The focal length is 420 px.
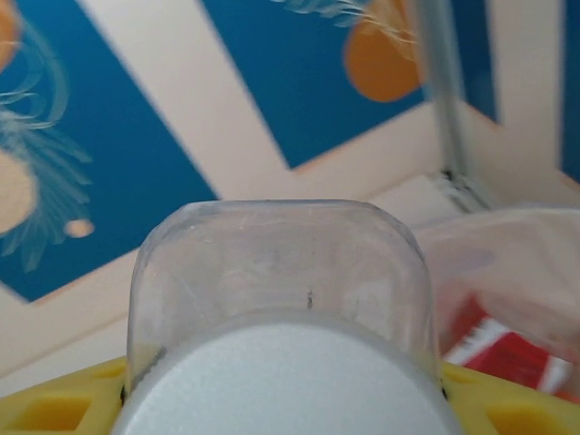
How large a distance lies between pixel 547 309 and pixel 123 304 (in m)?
0.73

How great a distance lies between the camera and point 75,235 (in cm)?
69.0

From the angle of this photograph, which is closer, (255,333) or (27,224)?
(255,333)

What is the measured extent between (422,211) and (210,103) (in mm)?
379

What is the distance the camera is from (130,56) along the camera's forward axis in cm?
54.5

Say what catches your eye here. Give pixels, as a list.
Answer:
- clear bottle [280,279]

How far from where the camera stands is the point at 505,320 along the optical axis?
27.7 cm

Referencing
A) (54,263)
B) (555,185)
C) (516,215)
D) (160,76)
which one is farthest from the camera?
(54,263)

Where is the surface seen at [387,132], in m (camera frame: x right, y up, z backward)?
(0.161, 0.141, -0.705)

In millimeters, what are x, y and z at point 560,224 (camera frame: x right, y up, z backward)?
(158, -4, -248)

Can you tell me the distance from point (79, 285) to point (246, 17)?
0.54 m

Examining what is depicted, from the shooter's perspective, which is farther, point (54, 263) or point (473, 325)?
point (54, 263)

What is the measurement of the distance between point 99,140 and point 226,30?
0.791ft

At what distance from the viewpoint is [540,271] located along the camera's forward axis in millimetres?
261

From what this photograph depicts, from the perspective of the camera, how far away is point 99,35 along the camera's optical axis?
523mm

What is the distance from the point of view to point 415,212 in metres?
0.70

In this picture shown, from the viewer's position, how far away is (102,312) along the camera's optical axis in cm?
80.5

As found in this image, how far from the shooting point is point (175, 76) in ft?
1.88
